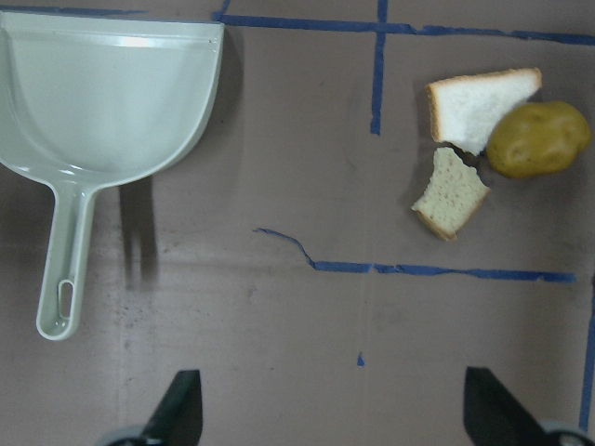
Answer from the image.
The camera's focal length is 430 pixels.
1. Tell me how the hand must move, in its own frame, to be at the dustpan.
Left: 0.204 m, up: 0.151 m, forward: 0.286 m.
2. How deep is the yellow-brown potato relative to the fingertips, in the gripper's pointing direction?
0.235 m.
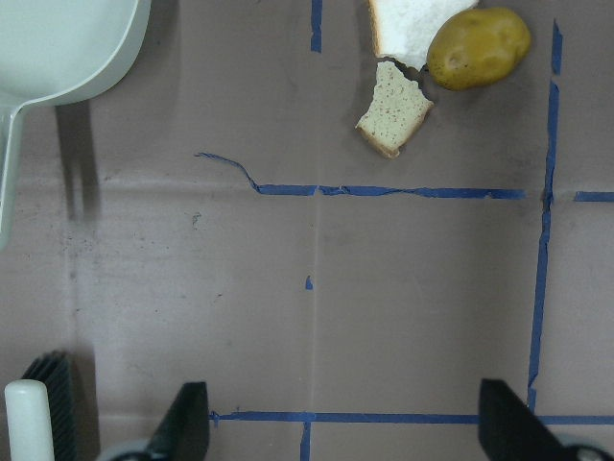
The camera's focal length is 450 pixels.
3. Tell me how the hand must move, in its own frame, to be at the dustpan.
Left: 0.247 m, up: 0.199 m, forward: 0.294 m.
